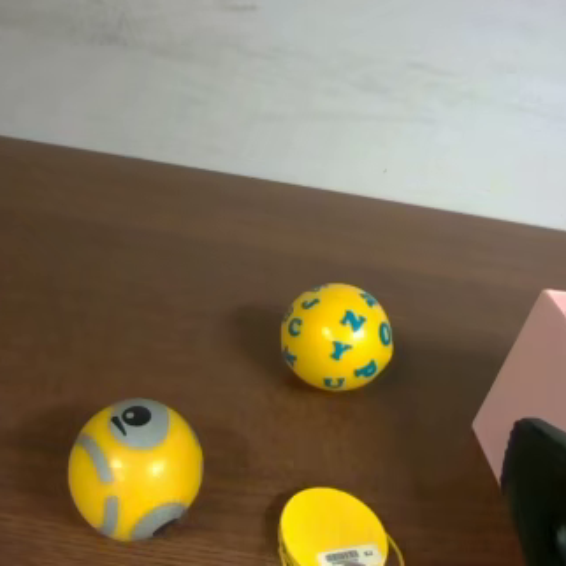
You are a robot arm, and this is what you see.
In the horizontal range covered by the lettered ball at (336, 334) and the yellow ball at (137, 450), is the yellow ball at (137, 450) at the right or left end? Left.
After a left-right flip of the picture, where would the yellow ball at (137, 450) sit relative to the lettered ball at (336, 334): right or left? Right.
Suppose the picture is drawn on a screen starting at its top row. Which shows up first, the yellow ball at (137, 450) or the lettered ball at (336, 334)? The lettered ball.
